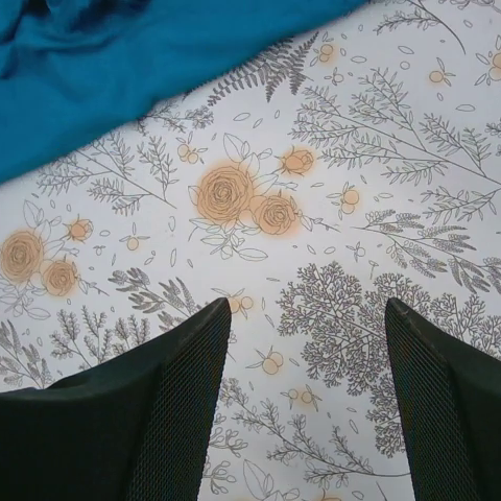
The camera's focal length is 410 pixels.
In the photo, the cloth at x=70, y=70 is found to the left of the gripper.
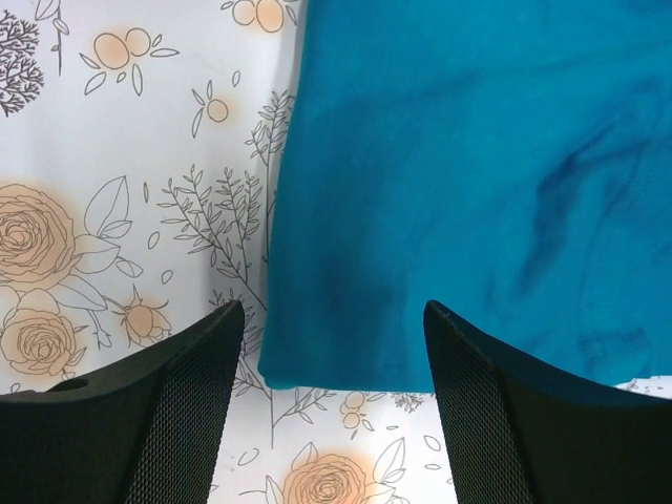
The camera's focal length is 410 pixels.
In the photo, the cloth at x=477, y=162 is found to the right of the gripper.
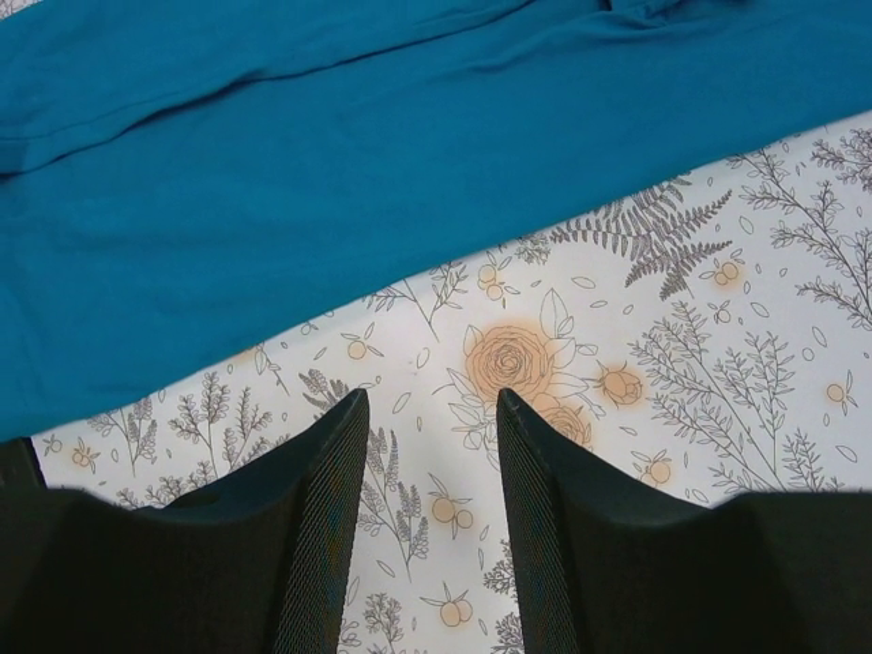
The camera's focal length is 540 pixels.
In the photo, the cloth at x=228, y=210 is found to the left of the gripper.
